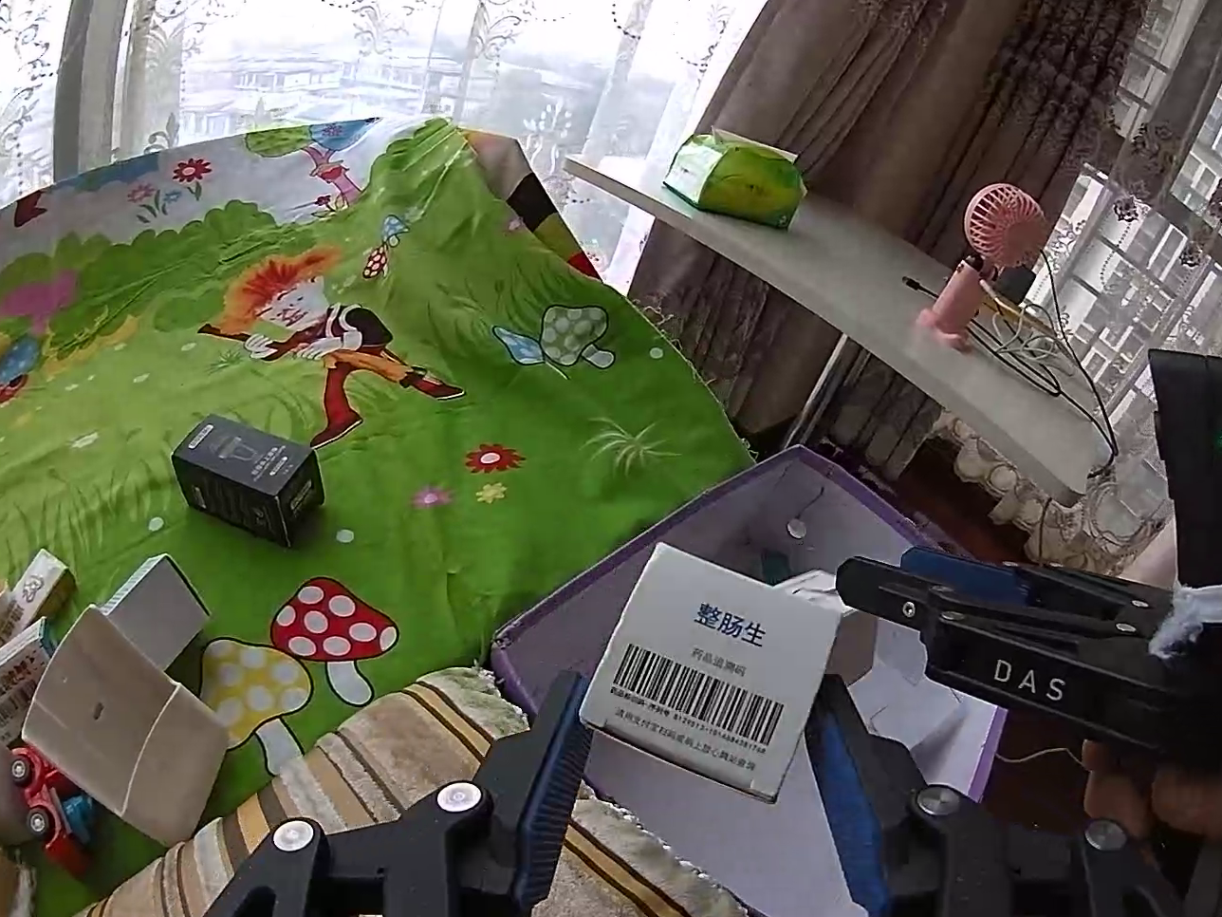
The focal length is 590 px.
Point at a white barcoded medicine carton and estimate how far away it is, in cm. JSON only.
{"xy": [710, 669], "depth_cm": 10.0}
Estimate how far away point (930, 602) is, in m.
0.167
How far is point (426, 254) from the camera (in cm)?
40.1
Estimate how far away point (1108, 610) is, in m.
0.160
